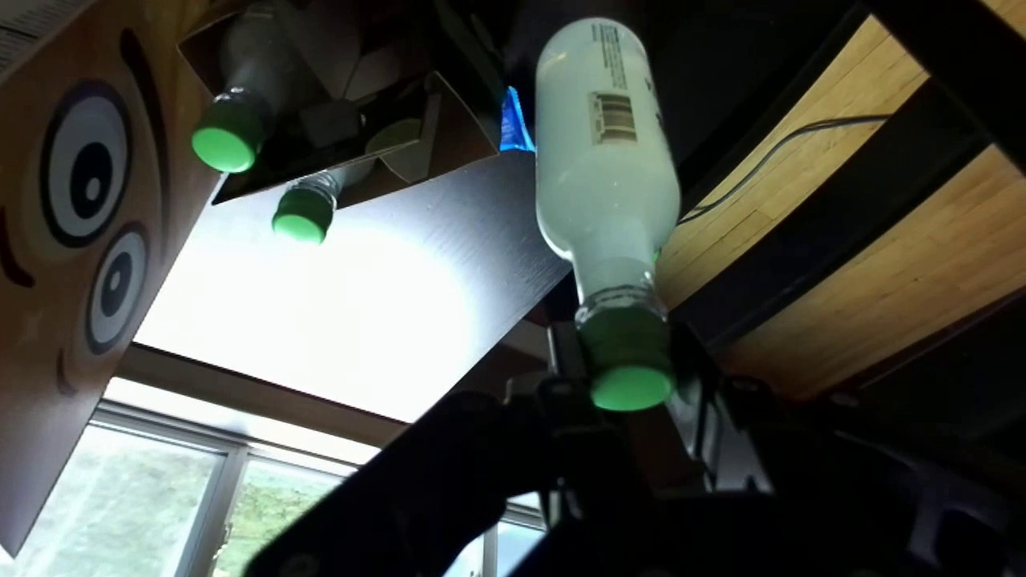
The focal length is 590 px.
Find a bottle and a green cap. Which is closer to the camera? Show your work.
Bottle: at (607, 207), depth ≈ 18.5 cm
Green cap: at (229, 131), depth ≈ 23.8 cm
Depths: 18.5 < 23.8
Answer: bottle
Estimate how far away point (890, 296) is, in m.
1.642
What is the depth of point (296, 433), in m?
1.231
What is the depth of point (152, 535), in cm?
115.6
